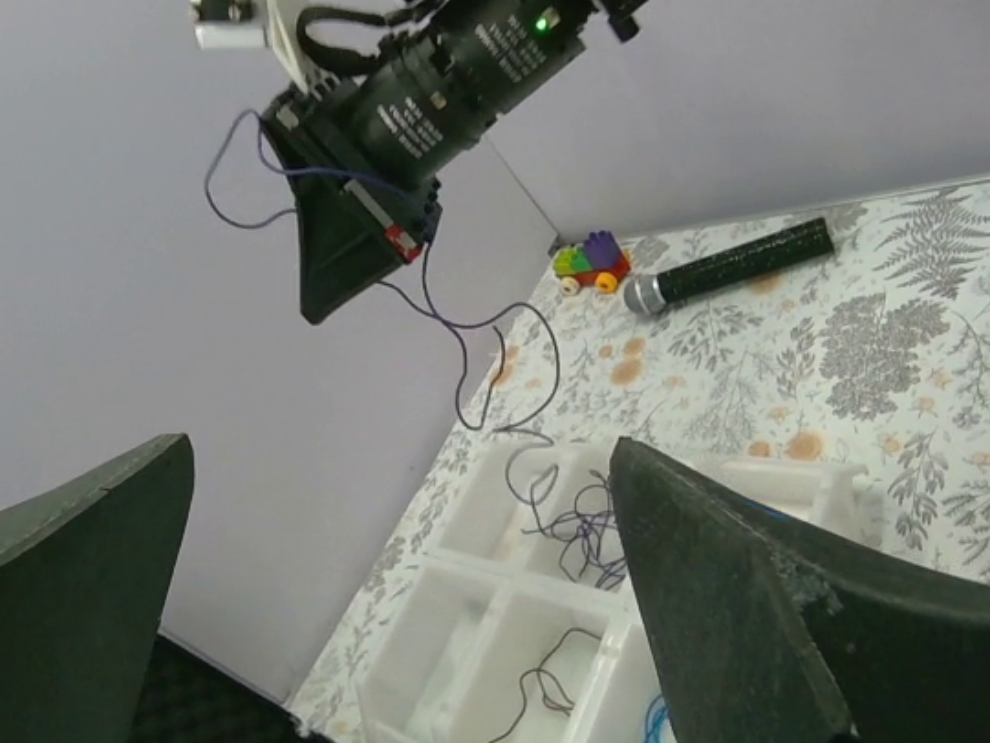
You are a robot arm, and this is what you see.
In a 1x2 grid whose cells are indexed by increasing x, which cell contains the microphone, column 1 or column 0?

column 1

Swinging the camera left or right would put the microphone closer to the centre of view. Which is it?

right

